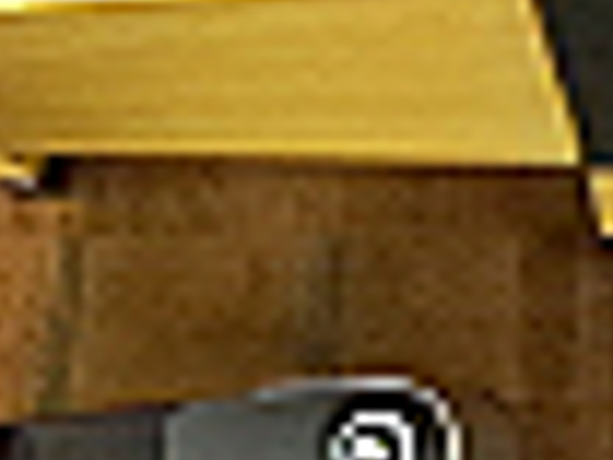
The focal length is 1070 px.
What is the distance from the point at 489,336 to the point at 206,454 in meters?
0.344

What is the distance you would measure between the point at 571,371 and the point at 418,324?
147mm

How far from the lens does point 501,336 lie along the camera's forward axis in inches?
41.02

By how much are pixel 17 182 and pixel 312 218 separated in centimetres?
38.4

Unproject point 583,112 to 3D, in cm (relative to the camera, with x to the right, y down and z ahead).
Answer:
(8.8, -3.9, 36.7)

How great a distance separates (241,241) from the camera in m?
1.167

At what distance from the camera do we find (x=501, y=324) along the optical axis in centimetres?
104.5

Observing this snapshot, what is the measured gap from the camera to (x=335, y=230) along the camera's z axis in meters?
1.134

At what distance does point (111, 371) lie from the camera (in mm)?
1178

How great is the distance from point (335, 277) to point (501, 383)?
0.197 metres

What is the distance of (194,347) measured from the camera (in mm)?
1152

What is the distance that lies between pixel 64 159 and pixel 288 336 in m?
0.380

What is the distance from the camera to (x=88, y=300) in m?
1.217

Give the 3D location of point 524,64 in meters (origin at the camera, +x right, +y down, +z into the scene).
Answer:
(0.065, -0.050, 0.340)

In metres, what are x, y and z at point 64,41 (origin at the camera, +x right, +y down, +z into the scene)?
(-0.086, -0.067, 0.370)

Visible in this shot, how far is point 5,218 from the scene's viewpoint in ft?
4.243

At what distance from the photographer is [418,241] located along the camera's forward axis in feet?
3.602
